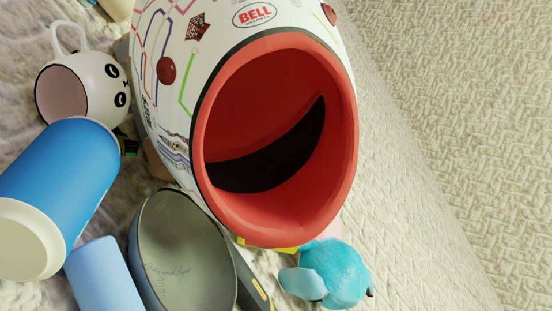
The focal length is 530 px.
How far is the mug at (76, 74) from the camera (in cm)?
54.9
